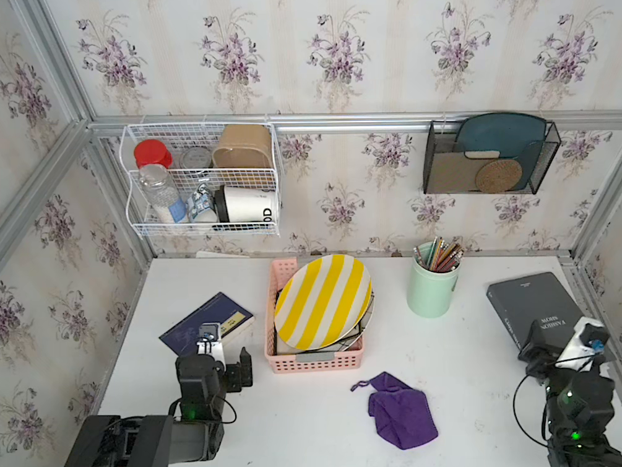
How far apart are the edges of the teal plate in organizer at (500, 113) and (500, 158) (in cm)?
9.1
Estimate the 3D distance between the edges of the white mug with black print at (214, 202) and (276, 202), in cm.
12.7
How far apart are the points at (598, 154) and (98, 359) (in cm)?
123.4
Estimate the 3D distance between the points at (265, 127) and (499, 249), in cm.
71.9
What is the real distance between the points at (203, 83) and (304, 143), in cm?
24.1
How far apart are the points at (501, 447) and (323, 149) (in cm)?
75.0
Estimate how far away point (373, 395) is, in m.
0.951
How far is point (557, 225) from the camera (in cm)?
122.3
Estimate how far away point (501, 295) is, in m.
1.106
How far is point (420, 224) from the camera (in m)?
1.214
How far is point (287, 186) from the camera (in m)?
1.122
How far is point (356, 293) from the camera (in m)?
1.008
